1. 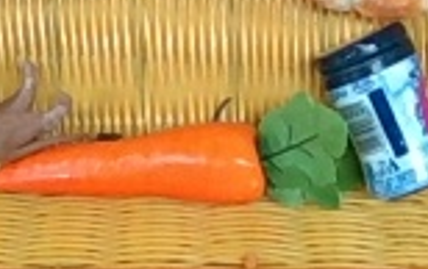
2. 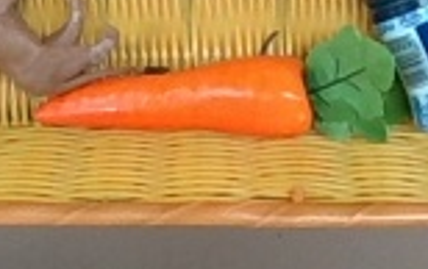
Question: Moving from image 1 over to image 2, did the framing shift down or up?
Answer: down

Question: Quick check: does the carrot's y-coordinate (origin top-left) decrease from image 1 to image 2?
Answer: yes

